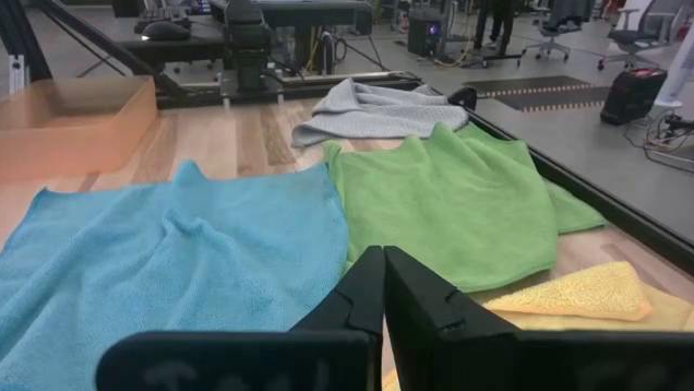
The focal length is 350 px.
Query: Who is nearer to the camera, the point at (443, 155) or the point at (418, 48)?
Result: The point at (443, 155)
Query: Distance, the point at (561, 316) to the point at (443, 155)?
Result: ~0.9 feet
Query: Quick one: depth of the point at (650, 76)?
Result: ~9.3 feet
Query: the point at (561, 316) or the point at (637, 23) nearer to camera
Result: The point at (561, 316)
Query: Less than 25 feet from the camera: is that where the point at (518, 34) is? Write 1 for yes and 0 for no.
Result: 1
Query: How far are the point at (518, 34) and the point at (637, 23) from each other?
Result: ~4.5 feet
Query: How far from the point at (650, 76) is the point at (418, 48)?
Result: ~8.9 feet
